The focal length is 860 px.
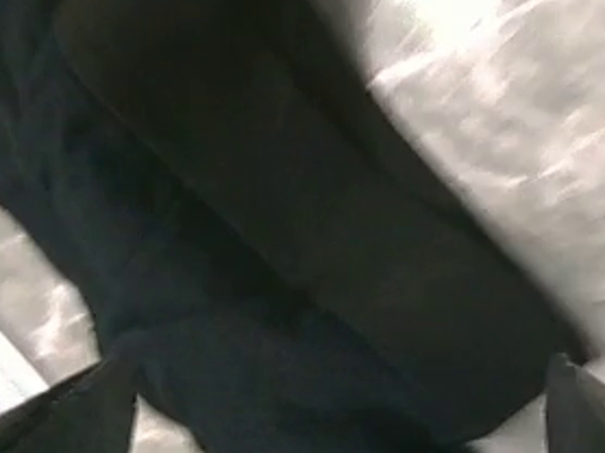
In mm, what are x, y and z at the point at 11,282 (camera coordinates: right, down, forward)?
(-110, 21, 332)

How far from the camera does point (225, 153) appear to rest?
22.1 cm

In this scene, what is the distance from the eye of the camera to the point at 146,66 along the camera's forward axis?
8.11 inches

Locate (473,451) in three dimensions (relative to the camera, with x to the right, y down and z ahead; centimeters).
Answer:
(5.1, 6.7, 24.9)

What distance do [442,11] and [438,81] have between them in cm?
1.7

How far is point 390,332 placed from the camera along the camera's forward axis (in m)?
0.227

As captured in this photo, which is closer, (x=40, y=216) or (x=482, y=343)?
(x=482, y=343)

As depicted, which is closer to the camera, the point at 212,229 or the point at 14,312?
the point at 212,229

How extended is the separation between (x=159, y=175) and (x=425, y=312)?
0.078 metres

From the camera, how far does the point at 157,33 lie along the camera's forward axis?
20.4 centimetres

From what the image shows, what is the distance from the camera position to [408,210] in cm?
23.0

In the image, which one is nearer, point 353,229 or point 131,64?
point 131,64

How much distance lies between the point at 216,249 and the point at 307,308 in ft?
0.096

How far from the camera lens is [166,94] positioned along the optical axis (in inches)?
8.27

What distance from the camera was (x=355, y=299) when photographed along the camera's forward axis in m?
0.229

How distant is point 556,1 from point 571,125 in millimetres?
30

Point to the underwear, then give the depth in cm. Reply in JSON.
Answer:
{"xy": [240, 258], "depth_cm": 23.2}

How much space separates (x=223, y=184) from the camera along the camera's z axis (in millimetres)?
223
